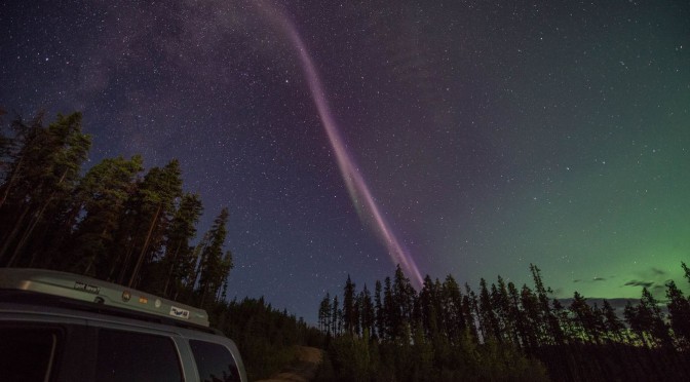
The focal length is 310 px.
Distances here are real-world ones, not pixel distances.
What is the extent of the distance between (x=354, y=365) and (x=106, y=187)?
103ft

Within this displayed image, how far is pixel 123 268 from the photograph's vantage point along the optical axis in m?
32.2

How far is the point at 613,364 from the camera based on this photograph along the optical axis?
6544cm

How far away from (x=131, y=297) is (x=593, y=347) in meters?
95.8

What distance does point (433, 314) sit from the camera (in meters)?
69.4

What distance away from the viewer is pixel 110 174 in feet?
108

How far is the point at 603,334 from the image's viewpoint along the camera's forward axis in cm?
7094

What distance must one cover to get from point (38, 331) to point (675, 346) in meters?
111

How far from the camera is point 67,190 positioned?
1217 inches

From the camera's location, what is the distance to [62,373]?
6.61 ft

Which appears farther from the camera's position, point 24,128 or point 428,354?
point 24,128

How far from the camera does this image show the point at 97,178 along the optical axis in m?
33.3

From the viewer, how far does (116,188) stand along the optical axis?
33094 millimetres

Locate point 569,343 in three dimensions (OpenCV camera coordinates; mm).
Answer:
(48248, 32791, 66875)

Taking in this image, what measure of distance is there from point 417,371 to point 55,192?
36129 millimetres

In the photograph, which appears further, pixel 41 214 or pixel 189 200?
pixel 189 200

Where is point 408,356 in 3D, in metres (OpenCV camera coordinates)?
(4.20, 11.03, 20.69)

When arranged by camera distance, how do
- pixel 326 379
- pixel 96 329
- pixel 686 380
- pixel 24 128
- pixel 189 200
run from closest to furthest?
1. pixel 96 329
2. pixel 326 379
3. pixel 24 128
4. pixel 189 200
5. pixel 686 380

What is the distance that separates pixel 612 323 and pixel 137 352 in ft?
326

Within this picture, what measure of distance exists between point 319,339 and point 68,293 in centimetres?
4721

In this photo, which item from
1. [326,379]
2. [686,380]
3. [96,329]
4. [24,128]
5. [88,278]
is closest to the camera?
[96,329]

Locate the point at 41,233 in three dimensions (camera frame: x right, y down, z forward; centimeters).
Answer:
(-3284, 461, 3366)

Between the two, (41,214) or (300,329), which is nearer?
(41,214)
